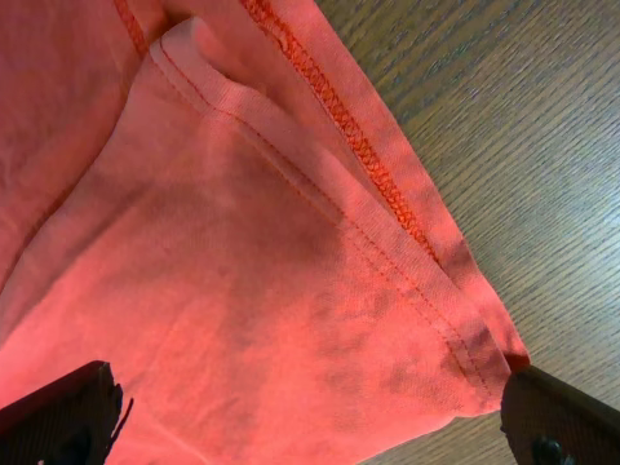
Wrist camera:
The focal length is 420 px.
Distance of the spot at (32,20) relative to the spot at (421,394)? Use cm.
The spot at (421,394) and the spot at (32,20) are 21.2cm apart.
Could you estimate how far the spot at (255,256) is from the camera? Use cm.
The distance between the lens and the spot at (255,256) is 17.0cm.
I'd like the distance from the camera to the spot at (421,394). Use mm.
The spot at (421,394) appears at a camera distance of 172mm.
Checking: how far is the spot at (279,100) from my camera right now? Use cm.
The camera sees the spot at (279,100) at a depth of 14.9cm.
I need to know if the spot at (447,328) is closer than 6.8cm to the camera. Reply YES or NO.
NO
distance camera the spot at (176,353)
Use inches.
The distance between the lens and the spot at (176,353) is 7.5in.
